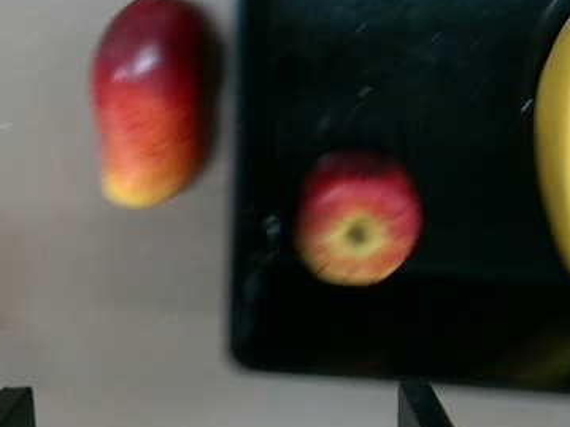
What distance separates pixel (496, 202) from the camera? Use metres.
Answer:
About 0.381 m
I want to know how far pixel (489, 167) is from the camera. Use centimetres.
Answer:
About 37.2 cm
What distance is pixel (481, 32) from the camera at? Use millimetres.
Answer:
About 338 mm
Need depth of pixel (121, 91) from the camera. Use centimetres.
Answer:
About 30.4 cm
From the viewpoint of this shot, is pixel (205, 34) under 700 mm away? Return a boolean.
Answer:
True
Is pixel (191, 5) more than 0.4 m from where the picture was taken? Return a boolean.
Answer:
False
